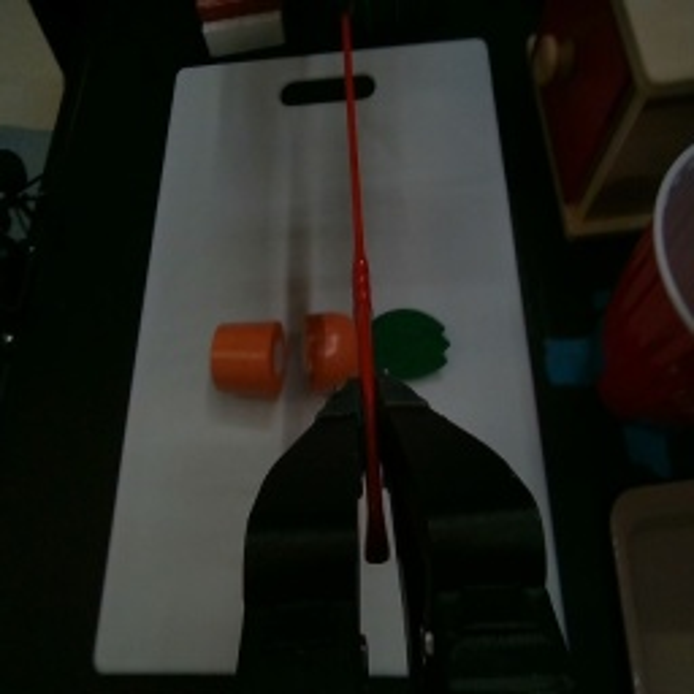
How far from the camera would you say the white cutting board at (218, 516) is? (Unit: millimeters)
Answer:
244 millimeters.
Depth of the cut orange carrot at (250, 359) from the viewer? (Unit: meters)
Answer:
0.241 meters.
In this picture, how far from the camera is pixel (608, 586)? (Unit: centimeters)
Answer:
22.3 centimeters.
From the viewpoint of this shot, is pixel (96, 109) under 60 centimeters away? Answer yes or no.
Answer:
Yes.
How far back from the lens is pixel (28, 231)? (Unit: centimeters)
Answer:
31.6 centimeters.
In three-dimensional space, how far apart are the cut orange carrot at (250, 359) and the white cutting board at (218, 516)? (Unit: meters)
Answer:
0.071 meters.
